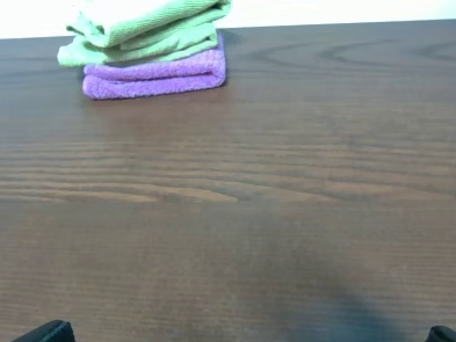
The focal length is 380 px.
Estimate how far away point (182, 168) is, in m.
0.319
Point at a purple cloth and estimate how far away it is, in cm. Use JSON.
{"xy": [194, 73], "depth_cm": 40.4}
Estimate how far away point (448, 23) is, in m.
0.498
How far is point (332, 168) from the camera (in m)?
0.306
